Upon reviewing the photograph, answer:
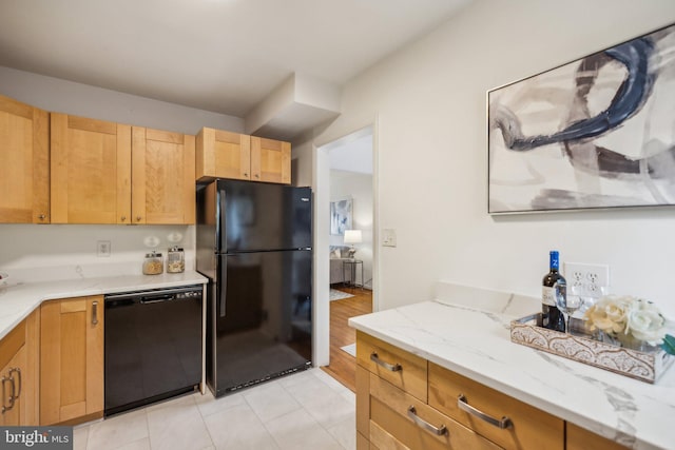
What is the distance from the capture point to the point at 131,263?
2543 mm

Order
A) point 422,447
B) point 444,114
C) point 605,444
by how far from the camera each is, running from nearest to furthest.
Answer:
1. point 605,444
2. point 422,447
3. point 444,114

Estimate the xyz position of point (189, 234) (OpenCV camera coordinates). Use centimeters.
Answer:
(-140, 9, 279)

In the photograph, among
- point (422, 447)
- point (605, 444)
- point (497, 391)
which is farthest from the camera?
point (422, 447)

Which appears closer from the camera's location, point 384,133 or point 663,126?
point 663,126

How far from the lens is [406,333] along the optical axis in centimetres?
113

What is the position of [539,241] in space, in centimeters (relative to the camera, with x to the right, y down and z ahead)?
(85, 7, 125)

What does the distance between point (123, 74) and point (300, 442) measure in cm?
281

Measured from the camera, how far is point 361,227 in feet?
22.1

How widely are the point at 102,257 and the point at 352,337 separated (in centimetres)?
256

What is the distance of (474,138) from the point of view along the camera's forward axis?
58.7 inches

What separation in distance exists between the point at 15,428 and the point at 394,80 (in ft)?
9.05

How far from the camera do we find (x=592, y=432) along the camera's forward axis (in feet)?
2.10

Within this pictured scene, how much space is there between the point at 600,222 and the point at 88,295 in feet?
8.91

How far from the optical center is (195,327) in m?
2.27

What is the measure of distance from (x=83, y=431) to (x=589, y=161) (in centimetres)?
304

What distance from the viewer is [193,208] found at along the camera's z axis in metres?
2.57

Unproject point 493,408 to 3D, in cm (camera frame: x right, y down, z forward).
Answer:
(43, 51, 82)

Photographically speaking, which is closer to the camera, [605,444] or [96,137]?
[605,444]

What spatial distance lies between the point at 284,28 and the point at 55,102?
6.39 feet

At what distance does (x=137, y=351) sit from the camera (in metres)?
2.04

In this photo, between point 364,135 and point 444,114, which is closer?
point 444,114

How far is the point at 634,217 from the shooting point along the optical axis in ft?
3.33
